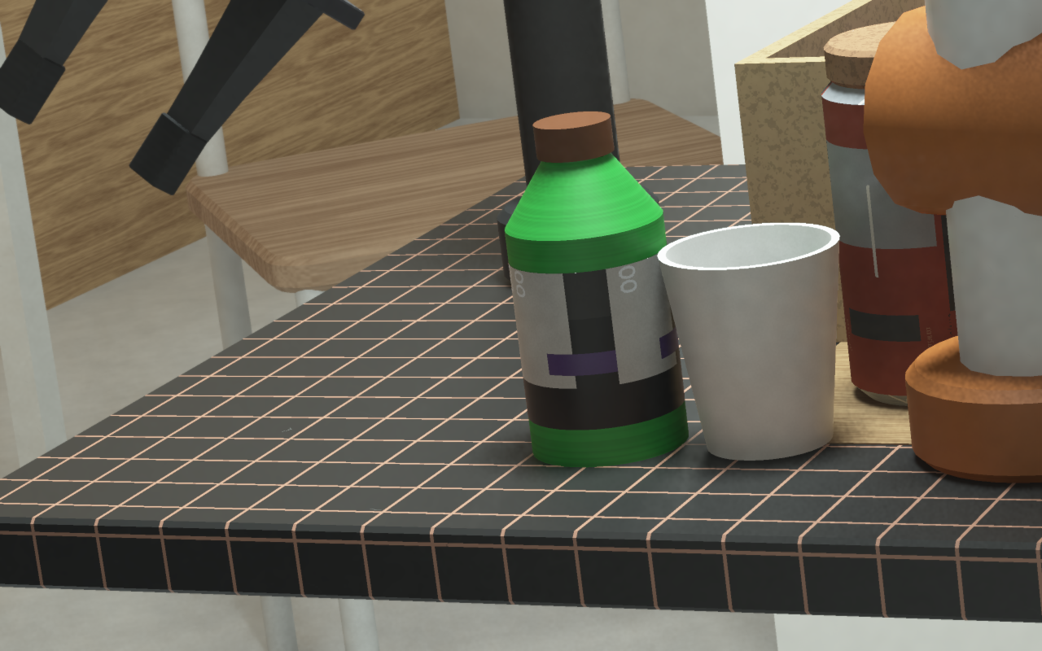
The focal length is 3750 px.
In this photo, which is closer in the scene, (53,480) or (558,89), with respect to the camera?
(53,480)

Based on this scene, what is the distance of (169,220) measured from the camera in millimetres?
5166

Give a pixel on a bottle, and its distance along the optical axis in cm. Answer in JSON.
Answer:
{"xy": [593, 304], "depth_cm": 142.4}

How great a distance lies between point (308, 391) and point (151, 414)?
0.067m

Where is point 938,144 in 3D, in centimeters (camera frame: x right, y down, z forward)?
(15.0, -6.5, 134.5)

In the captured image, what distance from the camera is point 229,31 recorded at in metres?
1.053

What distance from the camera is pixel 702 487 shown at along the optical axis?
139.8cm

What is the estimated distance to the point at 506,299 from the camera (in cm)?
171.6

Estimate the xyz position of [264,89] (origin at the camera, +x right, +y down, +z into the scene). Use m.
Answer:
(-0.366, -0.337, 5.365)

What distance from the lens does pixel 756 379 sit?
55.43 inches

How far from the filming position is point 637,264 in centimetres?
142.6

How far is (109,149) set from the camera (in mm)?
5041

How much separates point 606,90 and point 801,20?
50.1 cm

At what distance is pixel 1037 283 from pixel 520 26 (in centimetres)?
41.6

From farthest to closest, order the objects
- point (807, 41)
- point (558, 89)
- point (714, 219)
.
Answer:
point (714, 219) > point (558, 89) > point (807, 41)

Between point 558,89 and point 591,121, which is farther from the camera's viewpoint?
point 558,89

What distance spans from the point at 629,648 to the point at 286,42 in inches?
92.74

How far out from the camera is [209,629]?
3.570 m
